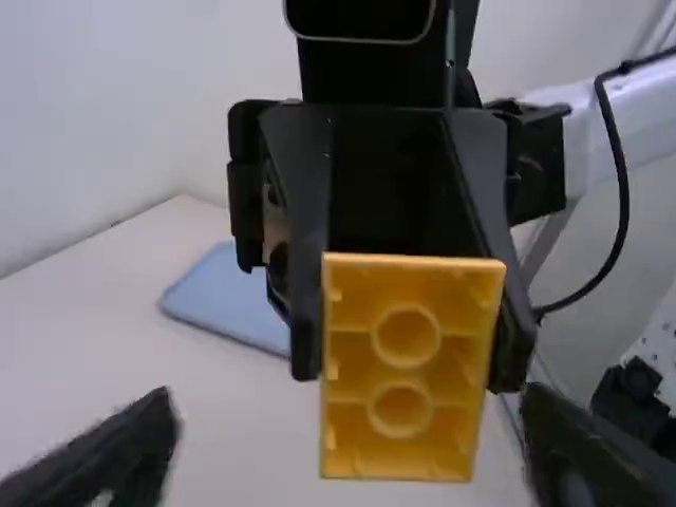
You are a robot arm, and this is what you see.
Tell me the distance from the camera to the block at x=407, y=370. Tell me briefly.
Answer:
The block at x=407, y=370 sits about 6.9 centimetres away.
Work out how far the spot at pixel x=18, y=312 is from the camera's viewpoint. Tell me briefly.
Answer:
Depth: 44.9 centimetres.
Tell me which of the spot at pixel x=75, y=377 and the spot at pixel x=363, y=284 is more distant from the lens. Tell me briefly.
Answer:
I'd go with the spot at pixel x=75, y=377.
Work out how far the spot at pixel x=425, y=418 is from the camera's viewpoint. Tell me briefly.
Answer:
Estimated at 7.1 centimetres.
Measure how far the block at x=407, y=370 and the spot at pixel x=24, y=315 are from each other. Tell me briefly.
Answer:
About 52.9 centimetres apart.
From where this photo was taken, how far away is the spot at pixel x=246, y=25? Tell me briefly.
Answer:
The spot at pixel x=246, y=25 sits about 74.9 centimetres away.
